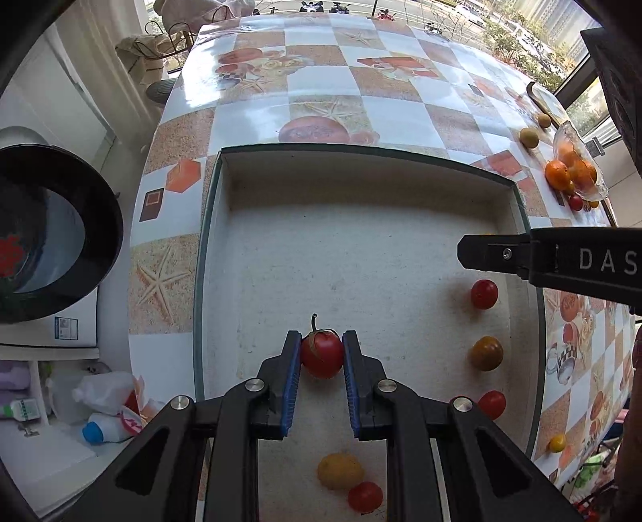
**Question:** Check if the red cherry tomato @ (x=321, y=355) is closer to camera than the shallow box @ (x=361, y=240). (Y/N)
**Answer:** Y

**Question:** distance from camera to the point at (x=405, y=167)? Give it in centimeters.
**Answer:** 14 centimeters

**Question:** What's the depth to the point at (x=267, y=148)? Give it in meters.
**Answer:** 0.12 meters

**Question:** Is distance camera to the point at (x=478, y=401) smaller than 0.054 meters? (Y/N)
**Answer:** N

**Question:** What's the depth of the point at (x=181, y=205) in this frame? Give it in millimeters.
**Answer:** 149 millimeters

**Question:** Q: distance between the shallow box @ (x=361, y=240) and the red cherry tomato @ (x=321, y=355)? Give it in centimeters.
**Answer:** 7 centimeters

